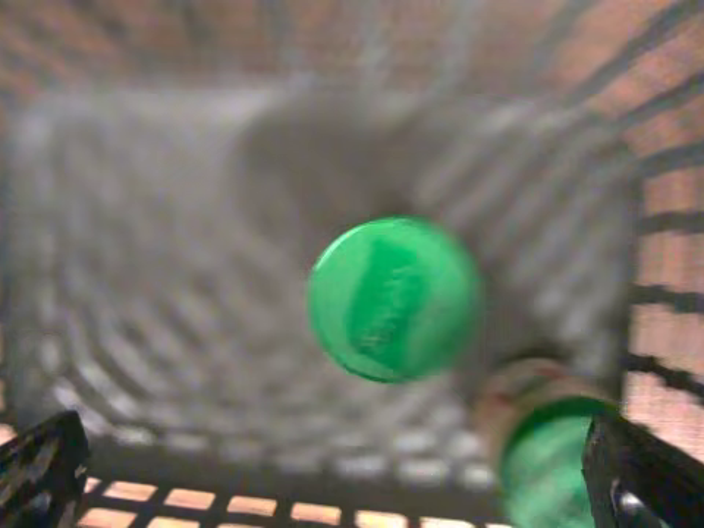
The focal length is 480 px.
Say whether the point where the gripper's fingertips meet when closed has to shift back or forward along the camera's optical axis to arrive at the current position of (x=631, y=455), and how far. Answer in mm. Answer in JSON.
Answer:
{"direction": "back", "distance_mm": 19}

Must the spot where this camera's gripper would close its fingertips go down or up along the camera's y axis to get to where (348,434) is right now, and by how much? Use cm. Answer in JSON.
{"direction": "down", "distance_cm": 6.9}

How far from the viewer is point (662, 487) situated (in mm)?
68

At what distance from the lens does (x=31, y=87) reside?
0.874 feet

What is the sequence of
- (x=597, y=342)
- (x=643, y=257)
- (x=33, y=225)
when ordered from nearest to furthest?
(x=643, y=257) → (x=597, y=342) → (x=33, y=225)

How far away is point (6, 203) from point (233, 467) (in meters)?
0.213

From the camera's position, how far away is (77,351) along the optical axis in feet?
0.985

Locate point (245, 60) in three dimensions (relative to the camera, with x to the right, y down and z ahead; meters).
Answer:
(-0.056, -0.107, 0.248)

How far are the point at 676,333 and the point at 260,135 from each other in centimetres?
23.5

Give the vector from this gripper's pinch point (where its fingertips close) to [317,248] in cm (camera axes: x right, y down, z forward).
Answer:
(-1.8, -4.4, 18.5)

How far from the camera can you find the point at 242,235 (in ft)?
0.927

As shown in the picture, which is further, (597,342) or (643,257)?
(597,342)

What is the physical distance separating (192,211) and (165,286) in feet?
0.163

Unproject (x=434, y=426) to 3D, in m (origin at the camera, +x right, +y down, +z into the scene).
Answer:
(0.049, 0.096, 0.283)

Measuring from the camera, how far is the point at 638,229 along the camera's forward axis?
252 mm

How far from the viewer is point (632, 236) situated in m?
0.257

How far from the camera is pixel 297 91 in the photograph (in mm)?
270

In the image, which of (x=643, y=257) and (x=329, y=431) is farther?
(x=329, y=431)

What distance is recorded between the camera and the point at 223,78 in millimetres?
267

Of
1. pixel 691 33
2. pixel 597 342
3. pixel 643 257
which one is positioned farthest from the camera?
pixel 597 342

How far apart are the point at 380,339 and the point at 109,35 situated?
190mm

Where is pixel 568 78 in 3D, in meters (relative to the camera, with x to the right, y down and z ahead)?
(0.102, -0.088, 0.226)

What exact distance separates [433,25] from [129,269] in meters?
0.221

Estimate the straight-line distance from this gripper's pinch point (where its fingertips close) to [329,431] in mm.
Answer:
205

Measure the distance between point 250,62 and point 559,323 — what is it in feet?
0.731

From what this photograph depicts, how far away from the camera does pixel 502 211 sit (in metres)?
0.269
